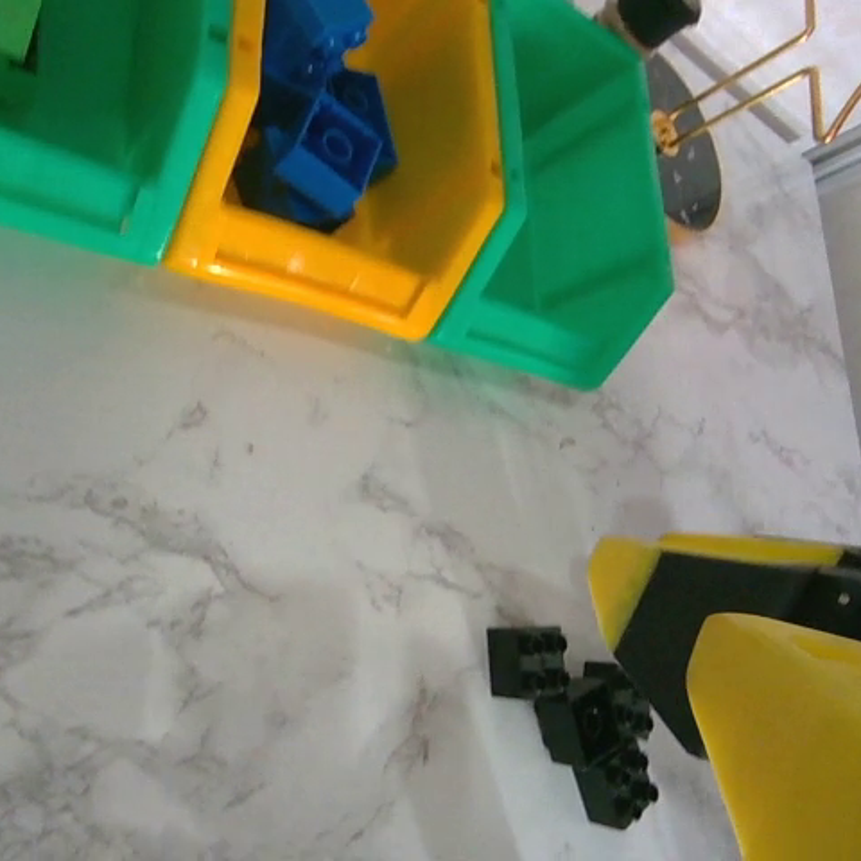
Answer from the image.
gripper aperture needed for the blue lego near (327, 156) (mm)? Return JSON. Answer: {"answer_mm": 35}
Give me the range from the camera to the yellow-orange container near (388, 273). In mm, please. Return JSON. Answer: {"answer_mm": 284}
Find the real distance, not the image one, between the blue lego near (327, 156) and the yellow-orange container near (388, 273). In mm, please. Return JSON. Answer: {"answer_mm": 51}
